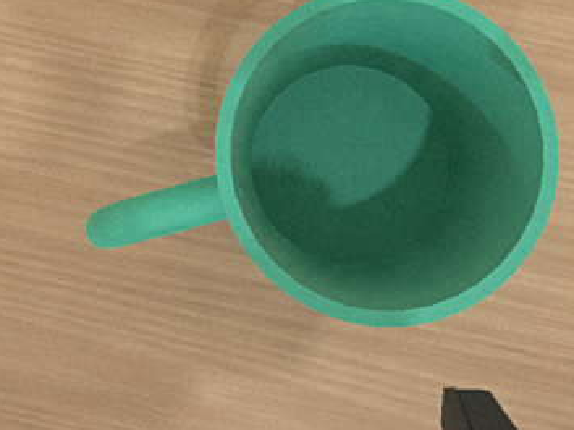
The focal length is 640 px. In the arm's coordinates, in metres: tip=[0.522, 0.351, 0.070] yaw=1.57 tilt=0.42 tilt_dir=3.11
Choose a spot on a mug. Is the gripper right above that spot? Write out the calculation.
Mug: pixel (372, 159)
Going straight down, the gripper lands at: (248, 275)
Gap right in the image ~ 0.039 m
Gap up in the image ~ 0.036 m
Image right, in the arm's axes = (cos(yaw), sin(yaw)) = (cos(1.57), sin(1.57)) = (0.001, 1.000)
Image up, in the arm's axes = (-sin(yaw), cos(yaw)) = (-1.000, 0.001)
Move = gap right * image right + gap up * image up = 0.039 * (0.001, 1.000) + 0.036 * (-1.000, 0.001) = (-0.036, 0.039) m
New position = tip + move = (0.522, 0.351) + (-0.036, 0.039) = (0.486, 0.390) m
Length of the move = sqrt((-0.036)**2 + 0.039**2) = 0.053 m
Lined up (within 0.02 m)? 0.053 >= 0.02, so no
